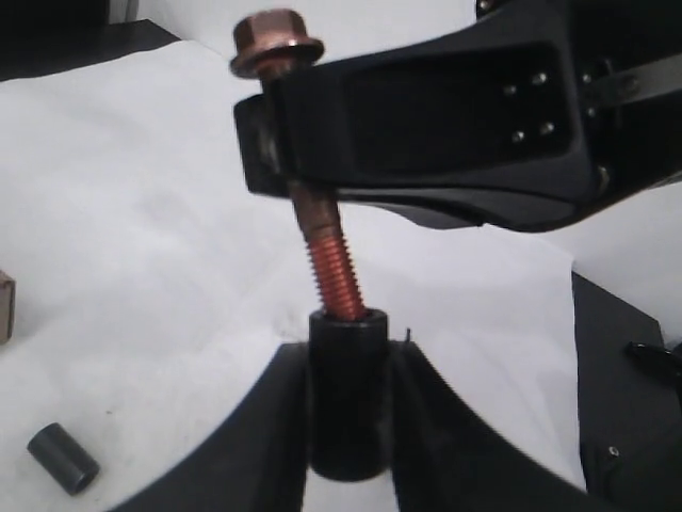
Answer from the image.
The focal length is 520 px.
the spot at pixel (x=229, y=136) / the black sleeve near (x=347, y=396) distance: 54 cm
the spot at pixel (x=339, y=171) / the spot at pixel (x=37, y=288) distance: 33 cm
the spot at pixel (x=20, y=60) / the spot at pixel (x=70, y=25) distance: 10 cm
